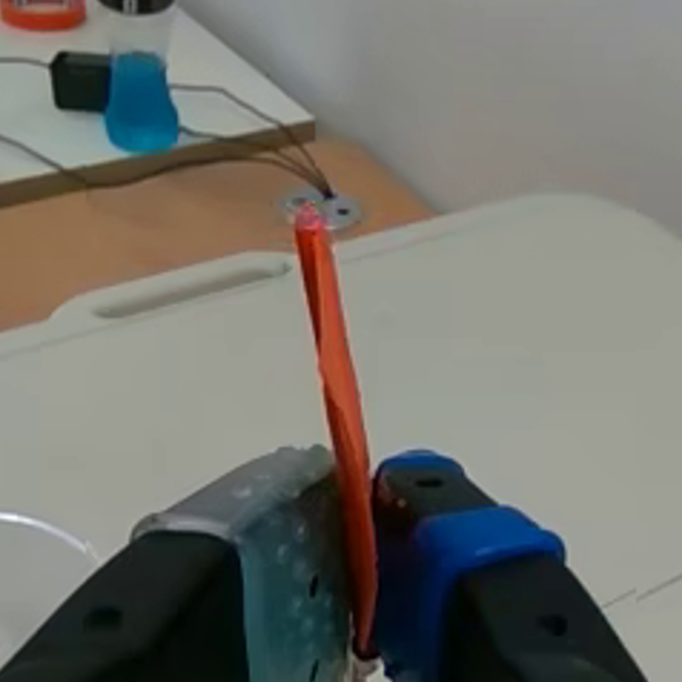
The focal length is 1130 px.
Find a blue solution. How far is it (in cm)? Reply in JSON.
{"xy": [144, 118], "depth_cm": 104.6}
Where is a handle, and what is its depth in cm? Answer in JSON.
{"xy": [213, 276], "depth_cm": 57.9}
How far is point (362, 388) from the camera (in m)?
0.533
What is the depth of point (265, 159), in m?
1.086
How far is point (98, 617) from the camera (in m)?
0.090
